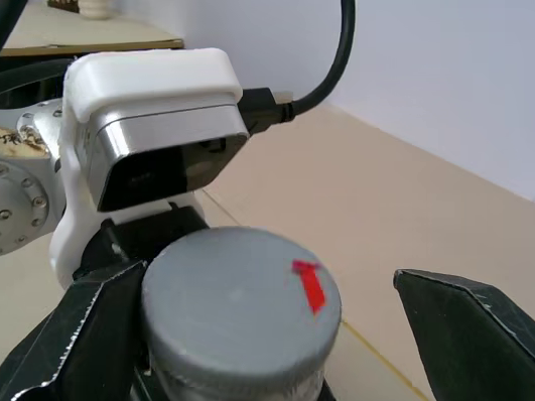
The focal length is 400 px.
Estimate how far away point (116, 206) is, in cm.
11.9
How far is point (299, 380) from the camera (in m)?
0.08
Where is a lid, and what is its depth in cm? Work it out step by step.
Position in the image: (242, 303)
Edges: (144, 311), (340, 311)
Size in pixels = 340 - 144 = 196 px
Physical size ≈ 4.5 cm
Distance = focal length × physical size / size in pixels = 400 × 4.5 / 196 = 9.2 cm
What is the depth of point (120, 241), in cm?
13.5
